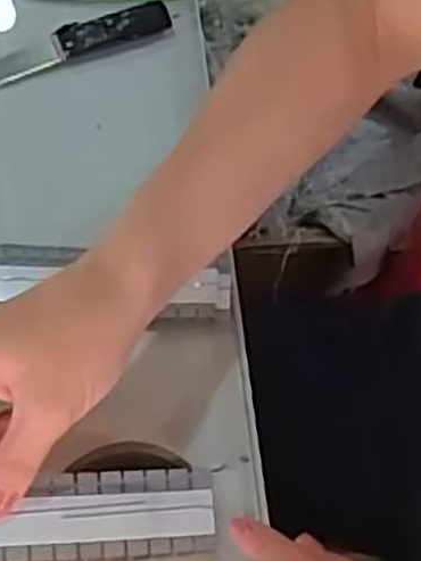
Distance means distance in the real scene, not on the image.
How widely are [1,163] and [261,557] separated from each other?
285 millimetres

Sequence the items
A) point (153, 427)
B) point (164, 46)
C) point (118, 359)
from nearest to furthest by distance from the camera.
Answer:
1. point (118, 359)
2. point (153, 427)
3. point (164, 46)

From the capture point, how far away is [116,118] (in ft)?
1.799

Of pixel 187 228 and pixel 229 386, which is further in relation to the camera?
pixel 229 386

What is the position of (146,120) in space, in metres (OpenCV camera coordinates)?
(-0.039, -0.098, 0.553)

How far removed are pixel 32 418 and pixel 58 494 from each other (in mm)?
47

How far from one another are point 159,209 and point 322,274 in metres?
0.704

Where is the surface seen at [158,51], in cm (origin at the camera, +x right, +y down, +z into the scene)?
(-3.2, -14.1, 56.6)

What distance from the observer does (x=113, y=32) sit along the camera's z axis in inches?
22.36

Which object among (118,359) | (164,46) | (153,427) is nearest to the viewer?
(118,359)

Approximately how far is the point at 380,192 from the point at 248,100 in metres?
0.699

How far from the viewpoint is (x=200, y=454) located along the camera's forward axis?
0.445m

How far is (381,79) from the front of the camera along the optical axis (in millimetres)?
444

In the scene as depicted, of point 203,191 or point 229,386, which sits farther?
point 229,386

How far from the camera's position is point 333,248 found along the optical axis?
42.53 inches

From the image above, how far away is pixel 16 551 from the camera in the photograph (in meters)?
0.374

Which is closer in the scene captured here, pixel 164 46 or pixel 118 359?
pixel 118 359

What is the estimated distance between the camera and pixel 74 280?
0.384 metres

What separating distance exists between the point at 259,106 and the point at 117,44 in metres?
0.178

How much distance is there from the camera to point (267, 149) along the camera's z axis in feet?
1.409

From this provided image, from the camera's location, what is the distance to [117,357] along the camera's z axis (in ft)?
1.250

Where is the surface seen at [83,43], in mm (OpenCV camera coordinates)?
(-78, -145, 562)

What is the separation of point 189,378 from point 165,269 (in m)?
0.092
